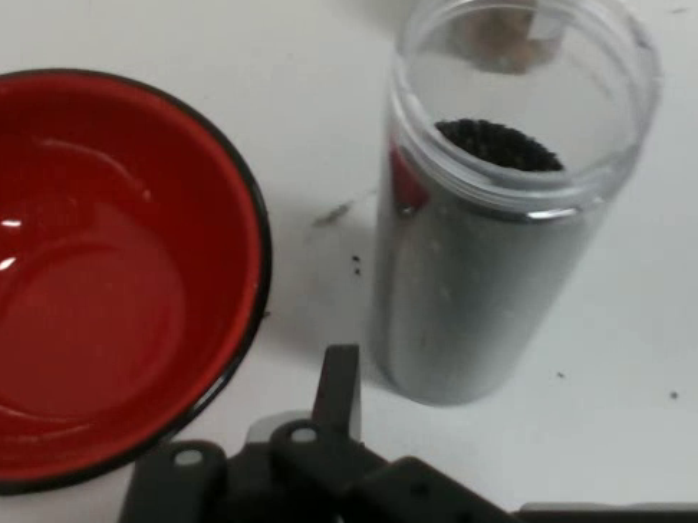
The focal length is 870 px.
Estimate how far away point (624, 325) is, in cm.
36.7
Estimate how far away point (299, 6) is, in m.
0.423
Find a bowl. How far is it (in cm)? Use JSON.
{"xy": [112, 234], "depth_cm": 35.5}
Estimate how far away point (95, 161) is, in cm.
34.5
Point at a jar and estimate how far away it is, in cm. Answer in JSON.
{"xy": [478, 239], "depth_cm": 21.0}
